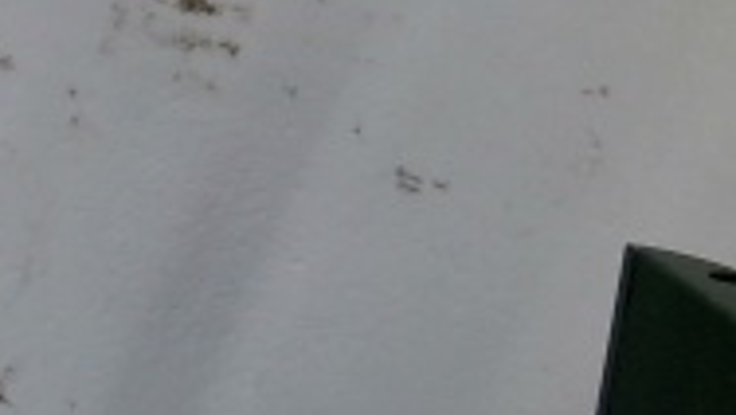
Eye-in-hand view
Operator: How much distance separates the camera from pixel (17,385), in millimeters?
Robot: 252 mm
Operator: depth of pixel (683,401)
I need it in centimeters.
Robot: 9.7 cm
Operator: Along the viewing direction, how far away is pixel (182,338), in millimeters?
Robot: 256 mm
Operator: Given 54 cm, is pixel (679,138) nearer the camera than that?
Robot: yes
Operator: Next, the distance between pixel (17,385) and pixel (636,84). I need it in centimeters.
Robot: 20.6 cm
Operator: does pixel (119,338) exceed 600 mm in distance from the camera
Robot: no
